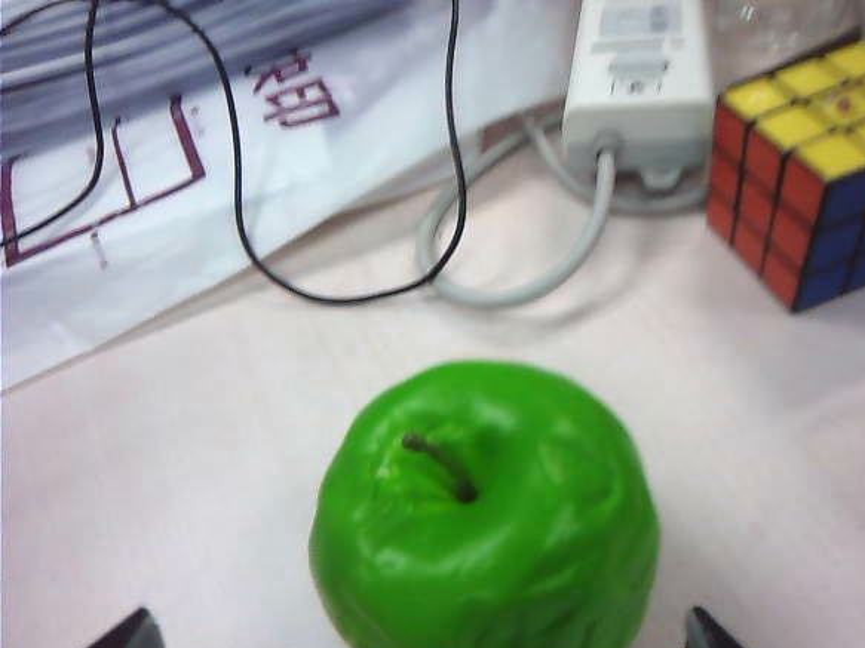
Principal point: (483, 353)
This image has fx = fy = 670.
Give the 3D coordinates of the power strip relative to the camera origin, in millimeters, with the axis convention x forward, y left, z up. (254, -59, 97)
